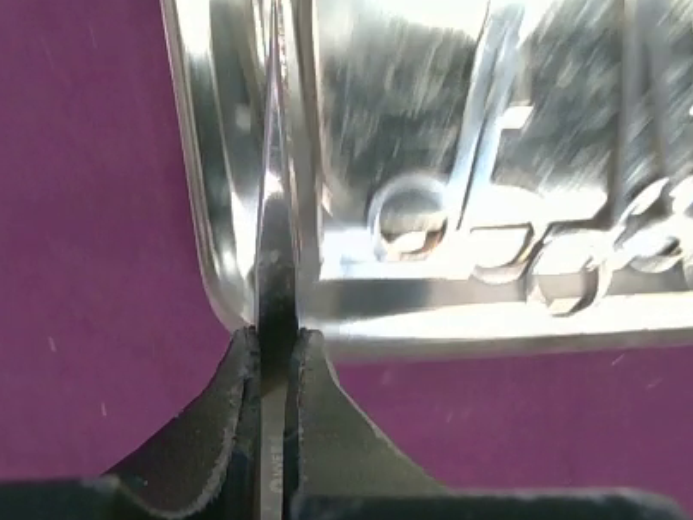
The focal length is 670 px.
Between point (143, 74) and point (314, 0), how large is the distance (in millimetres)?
56

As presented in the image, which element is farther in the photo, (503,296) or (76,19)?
(503,296)

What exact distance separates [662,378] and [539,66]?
0.114 meters

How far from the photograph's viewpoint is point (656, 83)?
7.55 inches

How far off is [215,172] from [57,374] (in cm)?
9.6

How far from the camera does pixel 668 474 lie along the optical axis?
242mm

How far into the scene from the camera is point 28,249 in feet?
0.716

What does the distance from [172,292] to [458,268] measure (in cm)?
9.4

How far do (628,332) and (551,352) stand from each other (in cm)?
2.5

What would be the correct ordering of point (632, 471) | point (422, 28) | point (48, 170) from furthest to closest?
1. point (632, 471)
2. point (48, 170)
3. point (422, 28)

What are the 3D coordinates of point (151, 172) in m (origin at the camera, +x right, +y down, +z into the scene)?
(-0.061, -0.028, 0.208)

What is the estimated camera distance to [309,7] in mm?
187

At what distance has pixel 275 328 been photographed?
0.445 ft

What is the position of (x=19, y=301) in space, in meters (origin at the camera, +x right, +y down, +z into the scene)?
(-0.112, 0.014, 0.225)

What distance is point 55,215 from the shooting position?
0.701 feet

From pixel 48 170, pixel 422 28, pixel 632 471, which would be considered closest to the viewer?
pixel 422 28

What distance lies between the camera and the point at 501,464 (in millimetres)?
242

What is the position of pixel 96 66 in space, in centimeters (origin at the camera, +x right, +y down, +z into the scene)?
(-7.6, -5.9, 19.6)

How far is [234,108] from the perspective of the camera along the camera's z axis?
19.9 cm

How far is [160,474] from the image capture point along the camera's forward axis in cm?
7.4

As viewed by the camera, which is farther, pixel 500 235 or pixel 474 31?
pixel 500 235

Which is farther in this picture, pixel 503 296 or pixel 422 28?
pixel 503 296

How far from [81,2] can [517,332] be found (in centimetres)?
16.9
